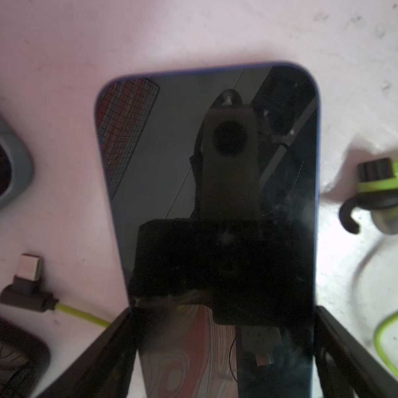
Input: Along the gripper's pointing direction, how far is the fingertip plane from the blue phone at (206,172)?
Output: About 0.8 centimeters
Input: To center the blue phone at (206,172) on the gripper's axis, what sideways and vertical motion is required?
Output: Left by 0.6 centimeters / up by 6.1 centimeters
